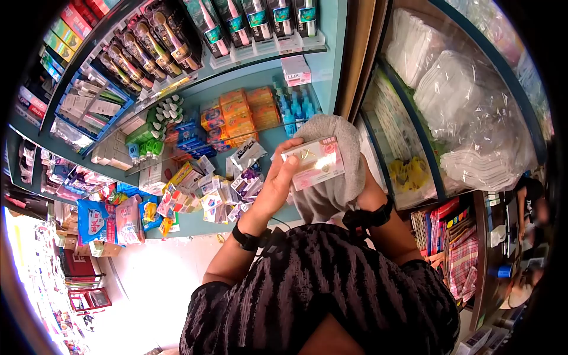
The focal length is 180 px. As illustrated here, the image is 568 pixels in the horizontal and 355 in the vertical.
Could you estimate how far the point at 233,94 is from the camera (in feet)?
2.46

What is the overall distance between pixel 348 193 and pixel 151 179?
3.011ft

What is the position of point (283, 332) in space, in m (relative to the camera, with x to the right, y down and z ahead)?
(0.002, 0.173, 0.157)

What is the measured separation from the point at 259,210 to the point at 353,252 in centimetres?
16.7

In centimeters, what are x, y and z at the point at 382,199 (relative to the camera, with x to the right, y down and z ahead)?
(18.5, 3.2, 30.0)

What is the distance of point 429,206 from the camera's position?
851 mm

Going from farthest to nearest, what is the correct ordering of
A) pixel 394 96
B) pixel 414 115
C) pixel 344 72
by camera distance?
1. pixel 344 72
2. pixel 394 96
3. pixel 414 115

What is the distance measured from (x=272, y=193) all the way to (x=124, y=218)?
1.18 meters

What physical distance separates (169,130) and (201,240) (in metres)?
1.06

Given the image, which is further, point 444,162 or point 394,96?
point 394,96

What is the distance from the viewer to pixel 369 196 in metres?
0.30

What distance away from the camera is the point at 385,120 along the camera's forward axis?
1.694ft

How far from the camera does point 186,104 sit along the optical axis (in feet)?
2.41

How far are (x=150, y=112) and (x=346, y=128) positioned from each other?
0.82 metres

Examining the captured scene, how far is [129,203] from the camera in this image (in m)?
0.89

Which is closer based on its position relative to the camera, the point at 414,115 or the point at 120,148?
the point at 414,115

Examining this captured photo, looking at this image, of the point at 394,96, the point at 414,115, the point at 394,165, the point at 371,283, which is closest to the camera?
the point at 371,283

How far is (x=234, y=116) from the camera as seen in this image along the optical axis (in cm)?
74.7

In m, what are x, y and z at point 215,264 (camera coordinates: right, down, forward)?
(-0.141, 0.174, 0.340)

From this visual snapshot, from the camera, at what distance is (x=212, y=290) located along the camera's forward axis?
10.49 inches

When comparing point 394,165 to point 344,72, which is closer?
point 344,72

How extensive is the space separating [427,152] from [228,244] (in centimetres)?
45.2

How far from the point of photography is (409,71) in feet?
0.89
